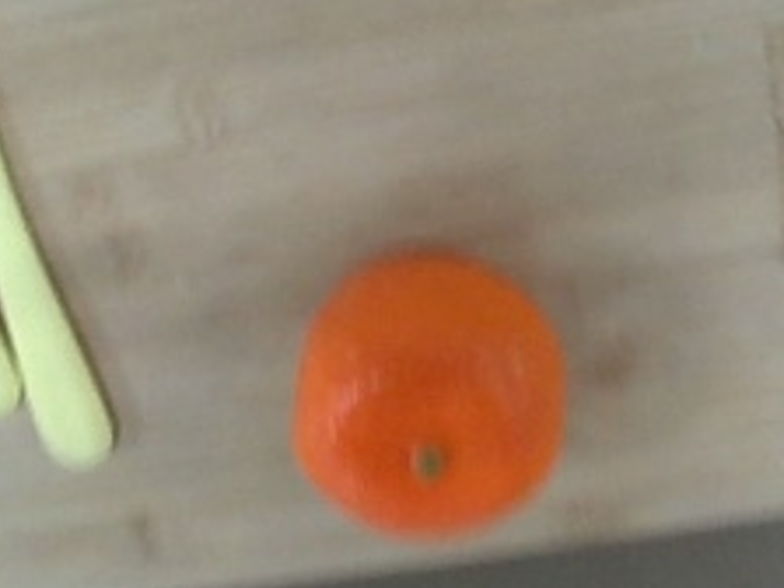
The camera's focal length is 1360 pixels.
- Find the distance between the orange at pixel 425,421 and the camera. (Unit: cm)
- The orange at pixel 425,421 has a depth from the camera of 33.5cm.
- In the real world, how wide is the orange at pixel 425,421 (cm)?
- The width of the orange at pixel 425,421 is 6.8cm.
